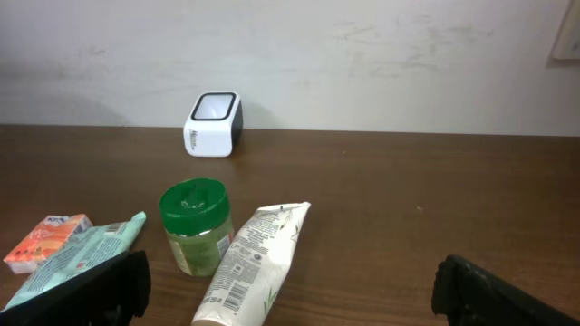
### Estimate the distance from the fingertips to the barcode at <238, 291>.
About 16.5 cm straight-line.

